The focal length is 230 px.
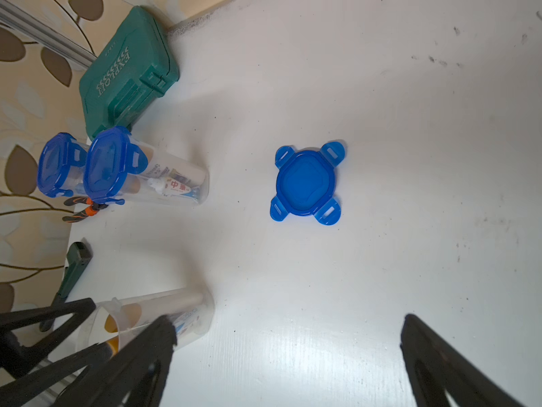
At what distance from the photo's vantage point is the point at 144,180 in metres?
0.297

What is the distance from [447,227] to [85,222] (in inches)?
27.95

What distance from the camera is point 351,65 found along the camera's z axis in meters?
0.312

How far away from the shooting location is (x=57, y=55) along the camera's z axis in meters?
0.623

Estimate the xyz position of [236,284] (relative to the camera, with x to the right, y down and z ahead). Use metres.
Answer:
(-0.049, 0.112, 0.345)

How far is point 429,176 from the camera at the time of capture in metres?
0.248

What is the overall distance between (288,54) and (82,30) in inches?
22.58

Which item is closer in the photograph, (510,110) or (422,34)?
(510,110)

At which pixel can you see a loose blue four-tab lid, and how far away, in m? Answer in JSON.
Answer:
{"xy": [306, 183], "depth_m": 0.309}

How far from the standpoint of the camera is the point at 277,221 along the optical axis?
1.074ft

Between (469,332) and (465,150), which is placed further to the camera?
(465,150)

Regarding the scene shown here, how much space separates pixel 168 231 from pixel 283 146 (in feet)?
0.843

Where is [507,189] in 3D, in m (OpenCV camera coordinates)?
(0.238, -0.013, 0.215)

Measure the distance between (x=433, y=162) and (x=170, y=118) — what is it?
0.467m

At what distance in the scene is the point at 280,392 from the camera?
0.293m

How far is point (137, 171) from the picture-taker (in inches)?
11.18

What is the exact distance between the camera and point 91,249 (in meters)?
0.534

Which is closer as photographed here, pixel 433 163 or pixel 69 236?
pixel 433 163
